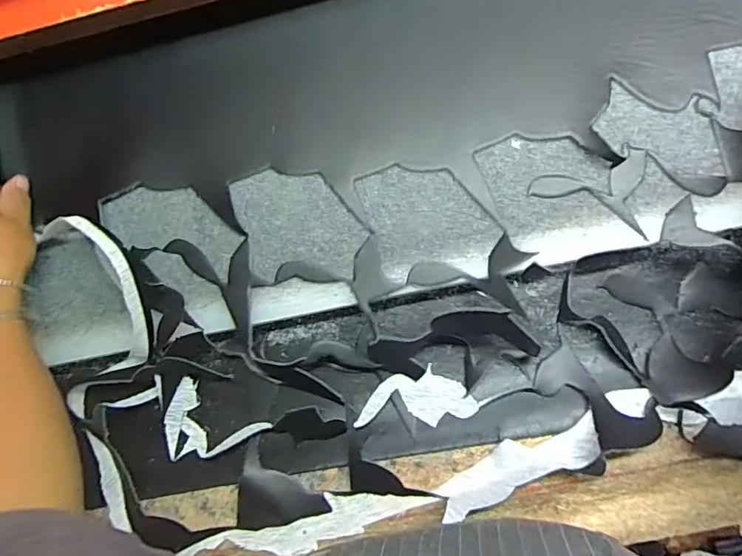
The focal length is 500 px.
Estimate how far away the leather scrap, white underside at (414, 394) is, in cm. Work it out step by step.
Edge pixels: (354, 423), (466, 391)
Actual size ≈ 10.7 cm
Size in the image = √((466 − 354)² + (423 − 391)²) = 116 px
Depth = focal length × actual size ÷ size in the image = 500 × 10.7 ÷ 116 = 46.1 cm
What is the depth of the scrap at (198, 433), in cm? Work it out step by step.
Edge pixels: (182, 378), (270, 429)
Actual size ≈ 9.5 cm
Size in the image = √((270 − 182)² + (429 − 378)²) = 102 px
Depth = focal length × actual size ÷ size in the image = 500 × 9.5 ÷ 102 = 46.6 cm
